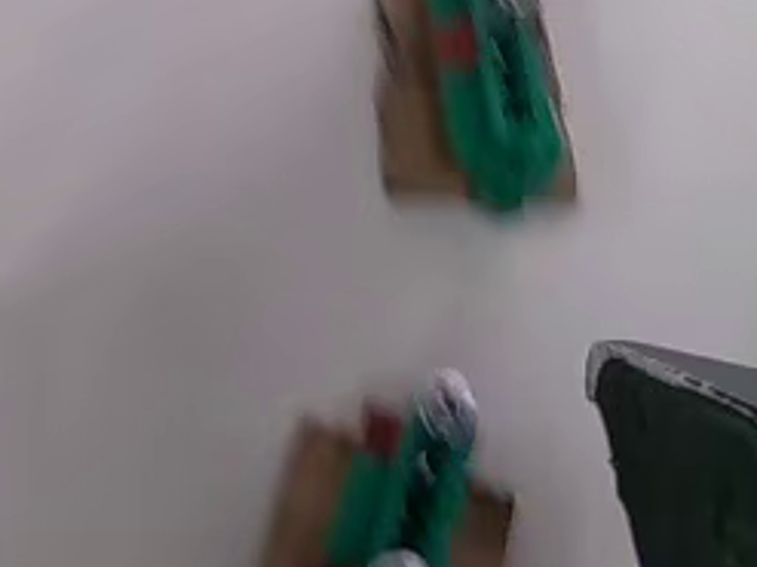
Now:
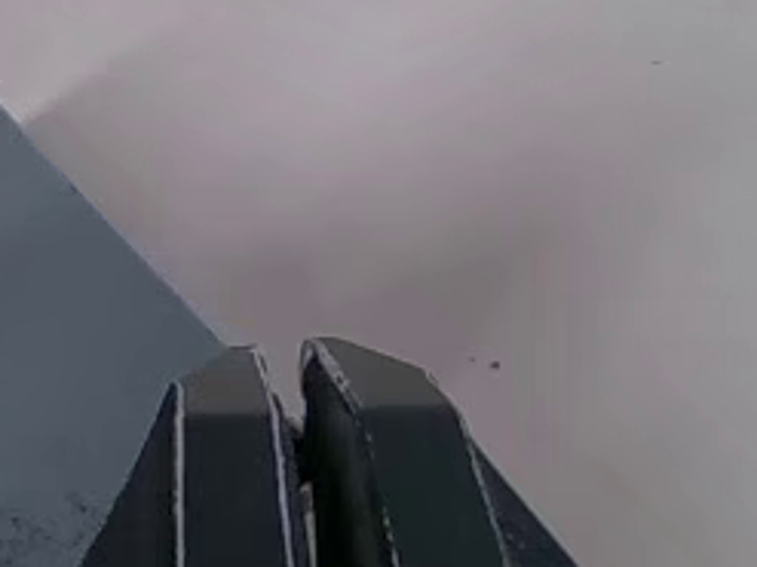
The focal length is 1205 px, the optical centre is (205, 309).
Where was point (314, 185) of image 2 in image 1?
out of view
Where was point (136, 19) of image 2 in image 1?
out of view
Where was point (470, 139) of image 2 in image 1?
out of view
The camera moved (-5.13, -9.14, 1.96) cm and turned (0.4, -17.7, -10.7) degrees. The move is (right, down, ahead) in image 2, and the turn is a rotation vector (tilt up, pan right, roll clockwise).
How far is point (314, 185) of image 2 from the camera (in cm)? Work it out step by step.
Same point in image 1: out of view, so can't triangulate
Depth ≈ 18.7 cm
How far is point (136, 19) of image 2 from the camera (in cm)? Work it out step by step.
Same point in image 1: out of view, so can't triangulate
Depth ≈ 20.8 cm
